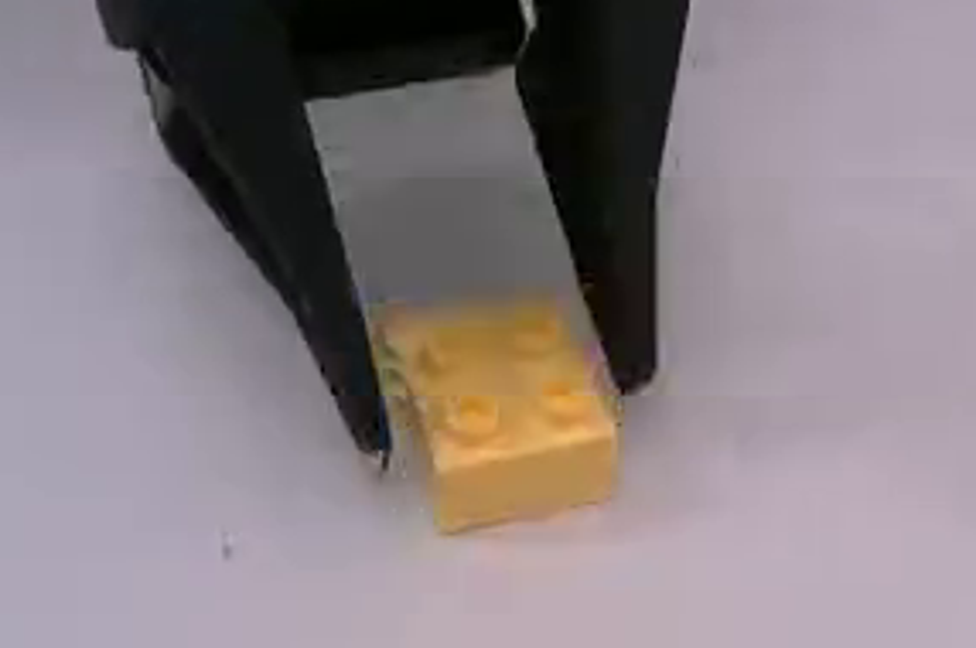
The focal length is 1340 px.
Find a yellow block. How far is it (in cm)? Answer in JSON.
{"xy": [499, 393], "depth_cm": 23.5}
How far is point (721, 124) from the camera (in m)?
0.322
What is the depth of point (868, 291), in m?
0.292
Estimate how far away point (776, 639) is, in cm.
23.5
